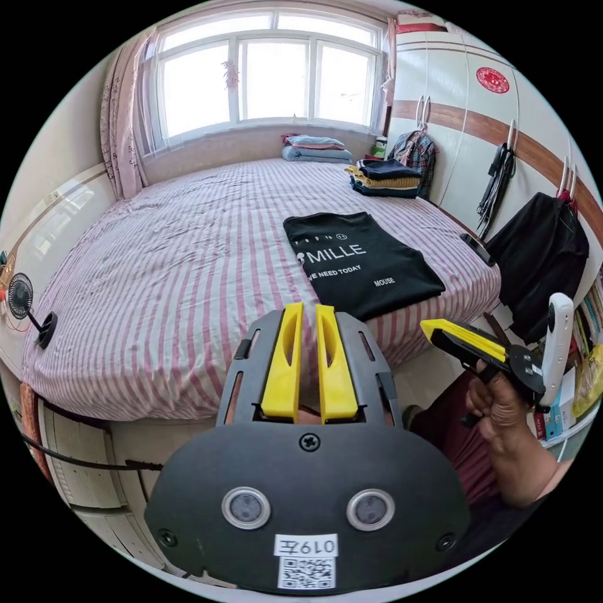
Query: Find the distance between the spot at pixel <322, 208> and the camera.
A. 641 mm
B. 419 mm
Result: A
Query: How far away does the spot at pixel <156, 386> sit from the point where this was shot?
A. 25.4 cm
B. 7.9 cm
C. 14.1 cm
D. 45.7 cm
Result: A
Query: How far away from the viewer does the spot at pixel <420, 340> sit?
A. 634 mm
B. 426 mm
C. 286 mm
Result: B
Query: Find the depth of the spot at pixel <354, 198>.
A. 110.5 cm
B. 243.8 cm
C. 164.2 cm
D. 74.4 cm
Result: D
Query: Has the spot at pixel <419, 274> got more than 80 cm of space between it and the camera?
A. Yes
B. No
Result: B
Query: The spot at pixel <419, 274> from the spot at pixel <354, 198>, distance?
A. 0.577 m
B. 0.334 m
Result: A
